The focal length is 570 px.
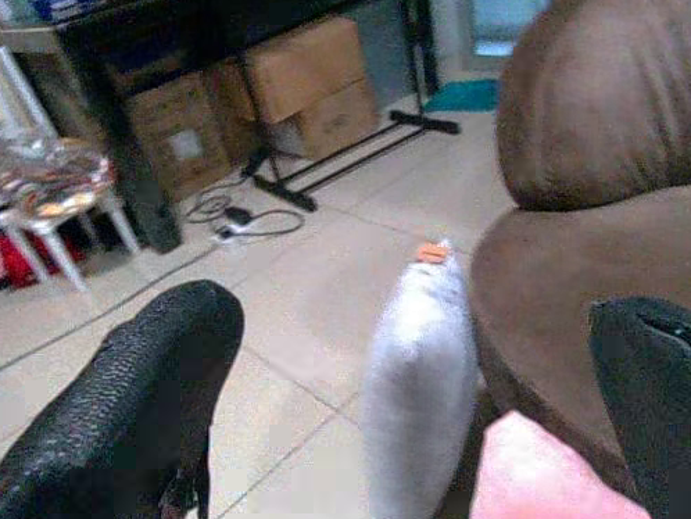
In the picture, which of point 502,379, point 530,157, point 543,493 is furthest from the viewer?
point 530,157

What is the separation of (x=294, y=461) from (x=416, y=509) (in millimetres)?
296

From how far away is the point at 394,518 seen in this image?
2.731 ft

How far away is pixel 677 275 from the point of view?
616mm

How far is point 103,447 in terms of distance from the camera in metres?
0.06

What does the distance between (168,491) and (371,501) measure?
0.89 metres

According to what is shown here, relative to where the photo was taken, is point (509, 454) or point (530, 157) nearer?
point (509, 454)

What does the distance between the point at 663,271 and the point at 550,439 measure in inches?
9.05

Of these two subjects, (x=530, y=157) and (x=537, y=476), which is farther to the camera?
(x=530, y=157)

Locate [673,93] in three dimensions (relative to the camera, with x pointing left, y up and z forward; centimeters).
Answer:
(-45.7, 23.1, 77.7)

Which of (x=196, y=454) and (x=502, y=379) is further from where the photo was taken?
(x=502, y=379)

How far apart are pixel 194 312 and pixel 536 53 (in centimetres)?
80.9

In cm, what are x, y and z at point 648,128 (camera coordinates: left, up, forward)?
(-43.0, 18.6, 79.2)

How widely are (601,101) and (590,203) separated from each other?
0.14 meters

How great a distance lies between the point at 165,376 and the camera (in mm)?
72

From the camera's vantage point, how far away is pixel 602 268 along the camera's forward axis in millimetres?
665

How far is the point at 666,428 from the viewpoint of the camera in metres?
0.08

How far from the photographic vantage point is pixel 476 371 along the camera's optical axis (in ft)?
2.42

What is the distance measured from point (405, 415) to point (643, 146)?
0.51m

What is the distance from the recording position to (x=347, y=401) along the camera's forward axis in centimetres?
113.7

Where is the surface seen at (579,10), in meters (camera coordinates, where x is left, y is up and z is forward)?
(-0.322, 0.343, 0.775)

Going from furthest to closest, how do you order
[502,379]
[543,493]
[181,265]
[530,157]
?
[181,265] → [530,157] → [502,379] → [543,493]

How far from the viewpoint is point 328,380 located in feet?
3.92
